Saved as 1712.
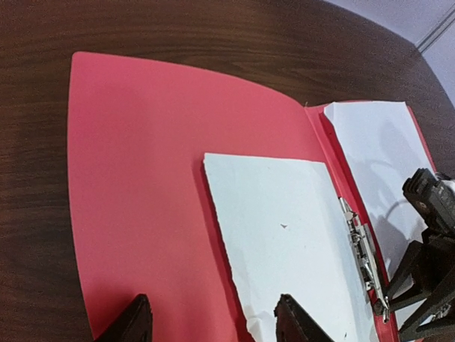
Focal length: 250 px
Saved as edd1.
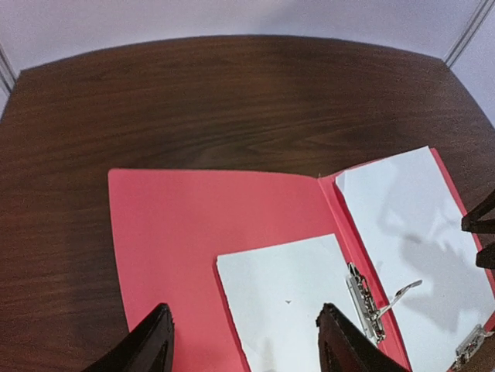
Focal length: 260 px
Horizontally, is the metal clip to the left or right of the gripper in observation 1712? Right.
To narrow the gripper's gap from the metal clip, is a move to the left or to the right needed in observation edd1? Right.
